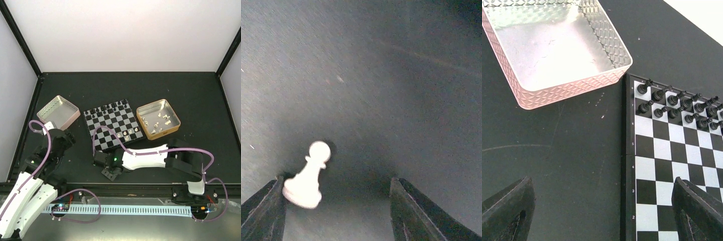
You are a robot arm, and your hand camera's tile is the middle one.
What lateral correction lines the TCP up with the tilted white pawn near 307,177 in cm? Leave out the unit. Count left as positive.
+1.3
